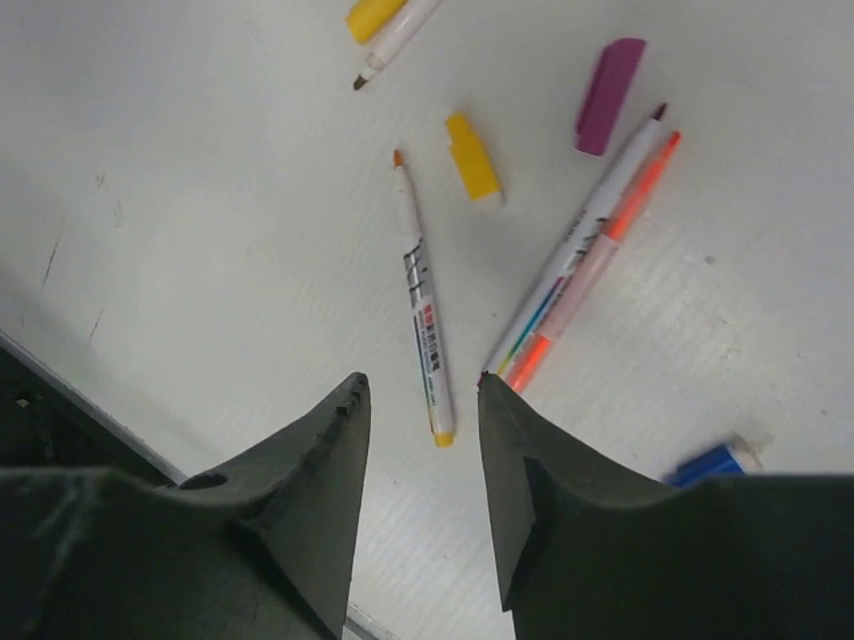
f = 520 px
Prompt: From the viewpoint of someone facing the lens, which side is the yellow pen cap @ x=482, y=183 on when compared to the purple cap @ x=621, y=56, left or right?
A: left B: right
Response: B

Prompt: If detections are sorted by top-left-origin y in descending order, which comes first, the purple cap @ x=621, y=56 or the yellow pen cap @ x=482, y=183?
A: the purple cap B: the yellow pen cap
Response: B

Prompt: If the purple cap @ x=621, y=56 were pushed directly toward the centre of the photo, which way would it move in the image, right or left?
A: left B: right
Response: A

